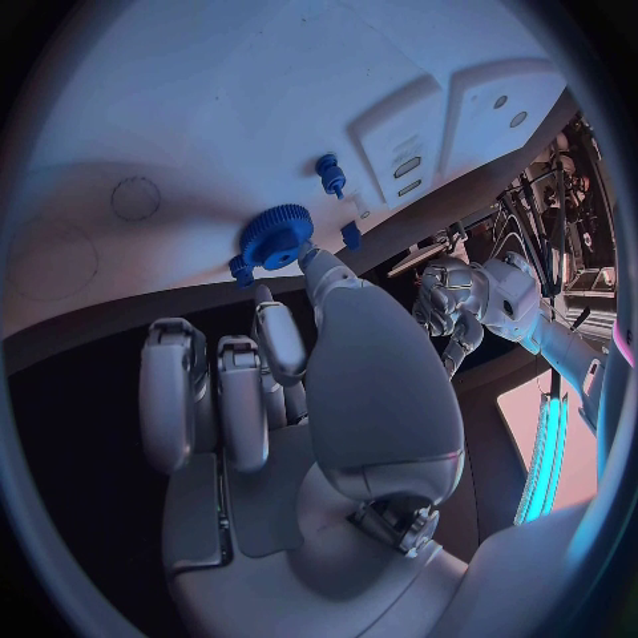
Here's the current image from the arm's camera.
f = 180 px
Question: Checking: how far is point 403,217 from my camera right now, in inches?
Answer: About 9.4 in

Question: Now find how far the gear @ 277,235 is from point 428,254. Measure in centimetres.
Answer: About 152.0 cm

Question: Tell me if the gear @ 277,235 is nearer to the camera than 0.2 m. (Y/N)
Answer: Y

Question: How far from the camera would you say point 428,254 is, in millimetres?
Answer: About 1245 mm

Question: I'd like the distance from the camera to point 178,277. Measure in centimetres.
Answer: About 12.1 cm

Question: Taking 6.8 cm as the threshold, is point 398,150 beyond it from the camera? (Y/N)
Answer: Y

